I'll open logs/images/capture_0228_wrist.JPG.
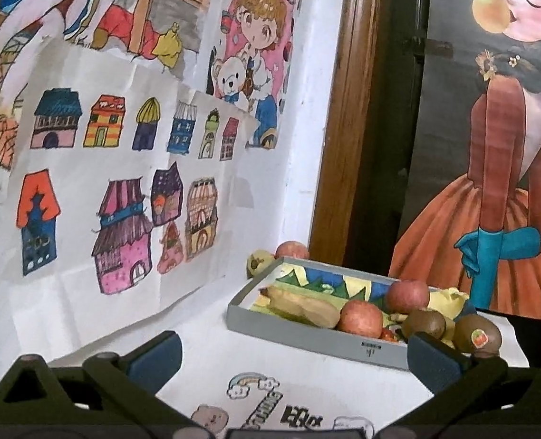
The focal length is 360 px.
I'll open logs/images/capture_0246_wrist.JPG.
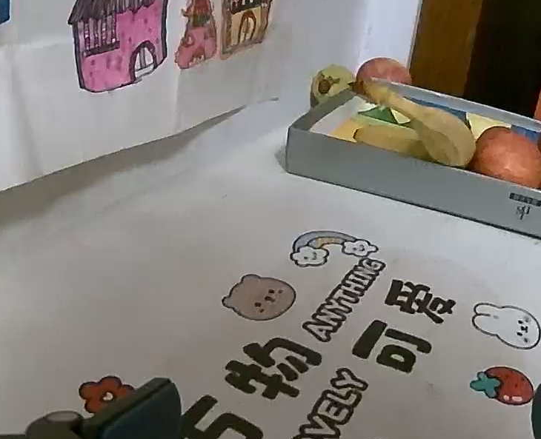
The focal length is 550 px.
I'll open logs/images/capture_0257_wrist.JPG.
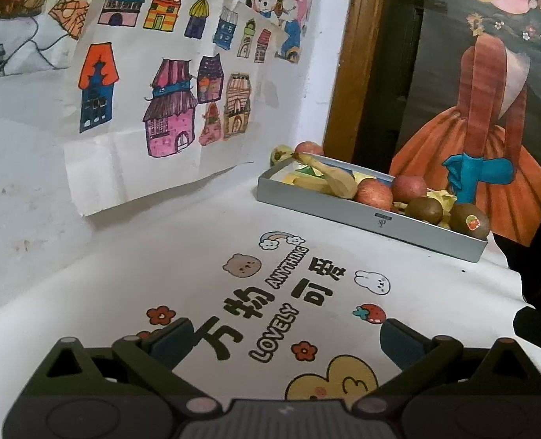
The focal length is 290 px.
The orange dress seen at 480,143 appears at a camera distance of 71 cm.
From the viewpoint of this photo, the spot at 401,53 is 71 cm away.
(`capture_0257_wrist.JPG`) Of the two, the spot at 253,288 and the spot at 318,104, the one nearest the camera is the spot at 253,288.
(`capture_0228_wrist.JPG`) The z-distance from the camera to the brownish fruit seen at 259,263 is 62 cm.
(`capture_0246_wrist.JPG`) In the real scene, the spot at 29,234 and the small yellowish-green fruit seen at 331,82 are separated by 39 cm, point to point.
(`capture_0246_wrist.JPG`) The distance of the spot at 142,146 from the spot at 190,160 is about 5 cm.
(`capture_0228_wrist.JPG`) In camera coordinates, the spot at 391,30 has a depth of 81 cm.
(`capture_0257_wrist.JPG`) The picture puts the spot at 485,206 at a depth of 76 cm.
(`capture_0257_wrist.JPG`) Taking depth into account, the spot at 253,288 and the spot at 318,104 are 57 cm apart.
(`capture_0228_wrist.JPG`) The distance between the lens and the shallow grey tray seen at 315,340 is 40 cm.
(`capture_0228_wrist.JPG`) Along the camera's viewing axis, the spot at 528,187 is 74 cm out.
